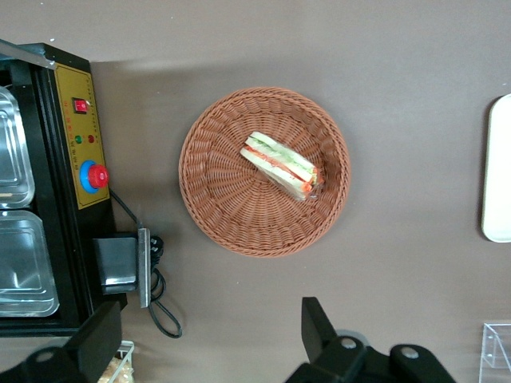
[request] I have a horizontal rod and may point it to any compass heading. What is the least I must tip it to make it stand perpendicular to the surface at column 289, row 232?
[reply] 39°
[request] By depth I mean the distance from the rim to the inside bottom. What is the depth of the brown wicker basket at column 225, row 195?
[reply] 46 mm
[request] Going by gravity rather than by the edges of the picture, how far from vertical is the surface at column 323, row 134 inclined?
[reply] 27°
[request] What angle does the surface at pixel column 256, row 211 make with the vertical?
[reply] 88°
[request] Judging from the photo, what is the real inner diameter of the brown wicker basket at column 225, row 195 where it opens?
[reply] 272 mm
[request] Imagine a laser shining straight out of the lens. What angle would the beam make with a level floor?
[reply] 79°
